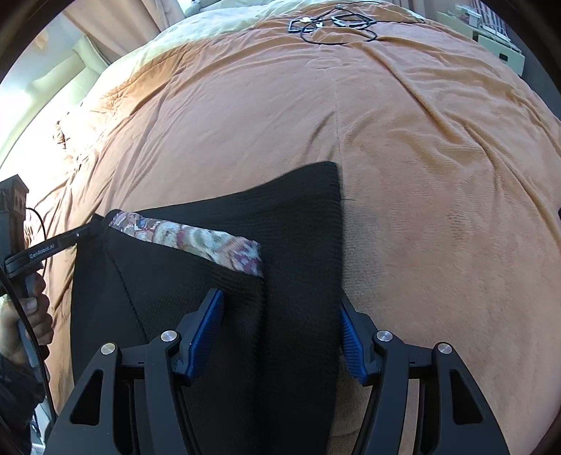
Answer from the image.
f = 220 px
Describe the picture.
A black garment with a patterned light band lies on a peach-coloured sheet, with black and blue gripper fingers over it and another gripper at the left.
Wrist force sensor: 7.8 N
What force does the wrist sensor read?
7.8 N
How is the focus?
Mostly sharp, with some blur on the cloth
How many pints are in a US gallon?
8 pints
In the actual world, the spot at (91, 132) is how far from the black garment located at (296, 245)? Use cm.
102.1
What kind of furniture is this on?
Bed
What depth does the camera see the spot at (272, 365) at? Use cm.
10.9
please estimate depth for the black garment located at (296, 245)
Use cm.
13.7
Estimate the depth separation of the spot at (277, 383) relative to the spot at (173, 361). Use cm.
3.8
